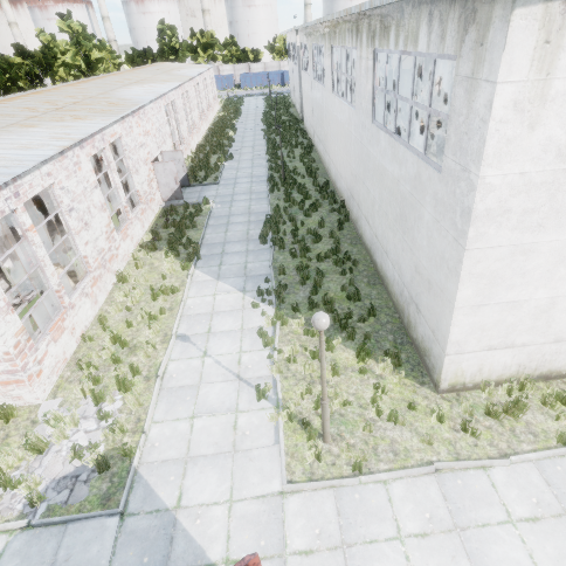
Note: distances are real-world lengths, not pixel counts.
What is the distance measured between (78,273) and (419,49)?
12.1 m

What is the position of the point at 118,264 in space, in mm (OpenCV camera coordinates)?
(-6335, -738, 14961)

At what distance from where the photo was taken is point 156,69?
120ft

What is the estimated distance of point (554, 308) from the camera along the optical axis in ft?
24.7

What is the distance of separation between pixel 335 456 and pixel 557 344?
5.55m

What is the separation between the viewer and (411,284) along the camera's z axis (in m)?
9.84

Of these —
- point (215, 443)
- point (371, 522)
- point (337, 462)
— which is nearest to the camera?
point (371, 522)

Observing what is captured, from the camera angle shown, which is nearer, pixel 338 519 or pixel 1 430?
pixel 338 519

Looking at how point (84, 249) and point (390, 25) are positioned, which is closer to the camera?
point (390, 25)

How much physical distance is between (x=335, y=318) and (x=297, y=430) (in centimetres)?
378

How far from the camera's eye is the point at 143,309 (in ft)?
42.3

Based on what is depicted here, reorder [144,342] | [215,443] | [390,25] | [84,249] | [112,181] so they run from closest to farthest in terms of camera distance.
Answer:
[215,443] < [390,25] < [144,342] < [84,249] < [112,181]

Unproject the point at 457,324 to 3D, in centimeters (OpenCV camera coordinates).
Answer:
(366, 86, 763)

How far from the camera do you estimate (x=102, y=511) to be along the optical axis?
7.37 metres

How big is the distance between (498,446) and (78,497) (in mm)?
8512

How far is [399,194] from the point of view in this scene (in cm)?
996

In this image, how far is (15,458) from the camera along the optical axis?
334 inches

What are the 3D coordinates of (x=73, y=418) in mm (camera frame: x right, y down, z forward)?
(-4690, 3020, 8854)

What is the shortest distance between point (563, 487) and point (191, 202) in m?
19.0

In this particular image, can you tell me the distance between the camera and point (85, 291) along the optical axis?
1241 cm

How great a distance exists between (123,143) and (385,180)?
11.9 meters

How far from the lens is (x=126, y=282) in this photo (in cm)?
1444
